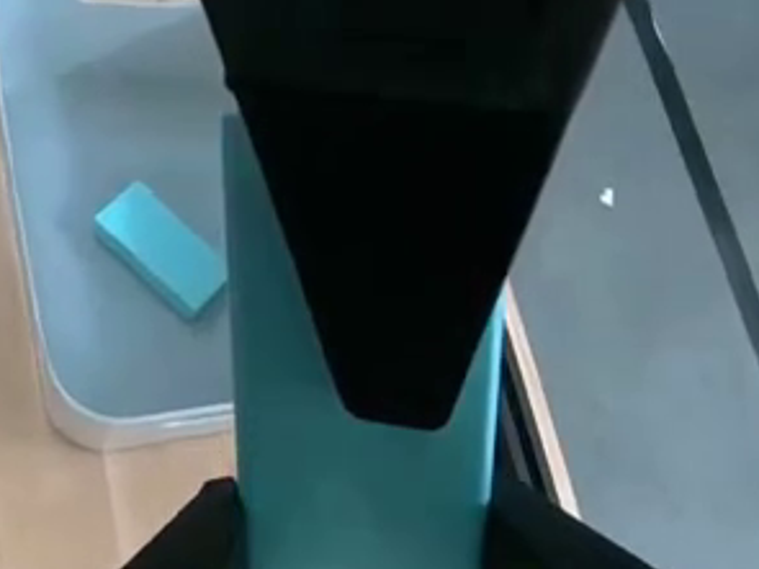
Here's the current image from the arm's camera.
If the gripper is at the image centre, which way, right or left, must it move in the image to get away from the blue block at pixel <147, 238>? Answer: right
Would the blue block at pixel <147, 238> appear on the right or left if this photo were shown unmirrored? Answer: left
